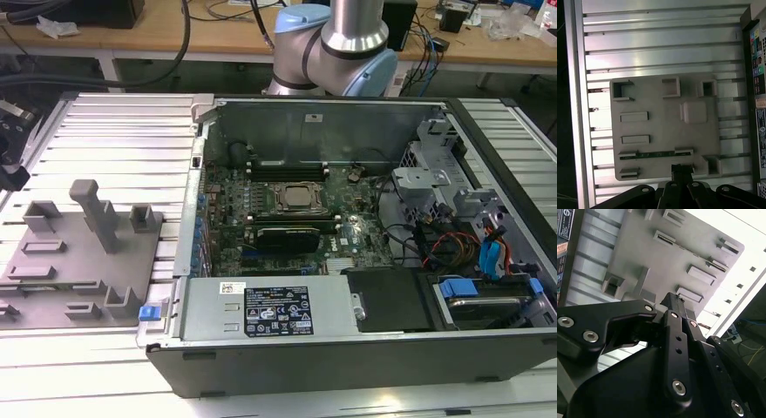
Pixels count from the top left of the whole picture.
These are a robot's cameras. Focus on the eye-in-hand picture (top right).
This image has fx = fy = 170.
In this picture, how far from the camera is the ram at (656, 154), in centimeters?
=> Roughly 34.8 centimeters from the viewpoint.
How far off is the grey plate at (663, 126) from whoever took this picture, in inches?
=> I'd estimate 13.8 inches.
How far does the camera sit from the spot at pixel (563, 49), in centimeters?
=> It's about 123.7 centimeters away.
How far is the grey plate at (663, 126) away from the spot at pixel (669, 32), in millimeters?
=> Approximately 199 millimeters.
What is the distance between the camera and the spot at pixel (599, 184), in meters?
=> Depth: 0.363 meters.
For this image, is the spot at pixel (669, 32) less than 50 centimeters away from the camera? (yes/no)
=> yes
